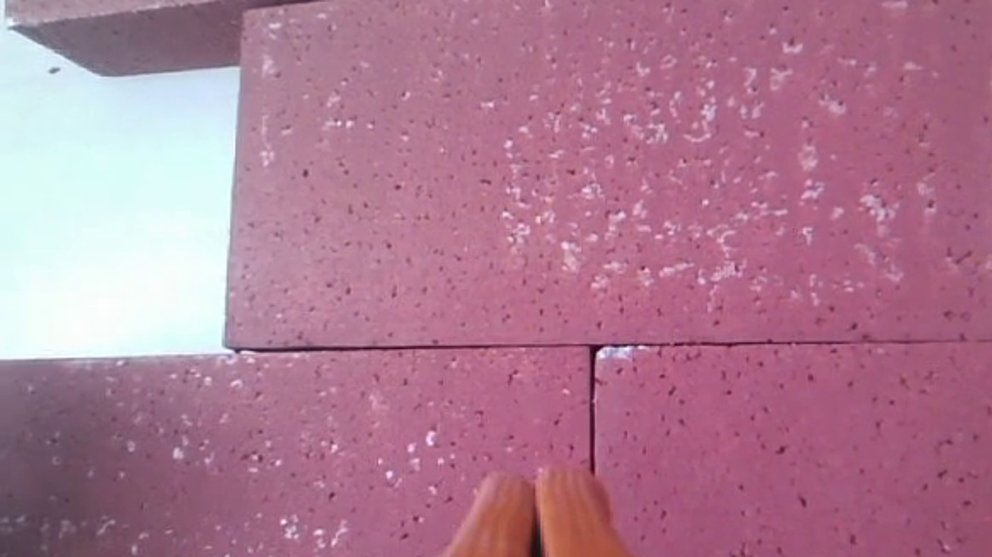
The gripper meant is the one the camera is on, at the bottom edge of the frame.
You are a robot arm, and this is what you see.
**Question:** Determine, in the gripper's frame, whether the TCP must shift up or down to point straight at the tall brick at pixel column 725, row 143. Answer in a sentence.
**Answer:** To aim directly at the tall brick at pixel column 725, row 143, the end effector must shift, in its own frame, up.

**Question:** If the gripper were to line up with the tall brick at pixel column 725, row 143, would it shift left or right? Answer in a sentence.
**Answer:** To line up with the tall brick at pixel column 725, row 143, the gripper must shift right.

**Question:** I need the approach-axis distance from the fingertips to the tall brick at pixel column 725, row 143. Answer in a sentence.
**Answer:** The forward distance from the fingertips along the approach axis to the tall brick at pixel column 725, row 143 is 14.1 cm.

